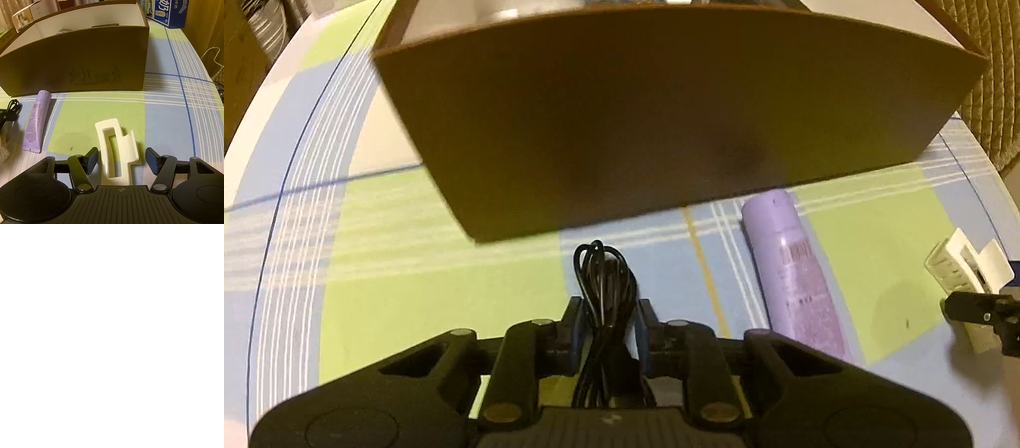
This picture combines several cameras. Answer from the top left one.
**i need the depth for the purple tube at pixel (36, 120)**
18.9 cm

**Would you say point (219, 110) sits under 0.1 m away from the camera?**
no

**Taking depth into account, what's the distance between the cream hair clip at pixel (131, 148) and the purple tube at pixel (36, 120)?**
16.2 cm

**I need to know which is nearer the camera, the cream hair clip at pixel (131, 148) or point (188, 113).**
the cream hair clip at pixel (131, 148)

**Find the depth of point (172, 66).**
24.8 cm

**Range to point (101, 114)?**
20.3 cm

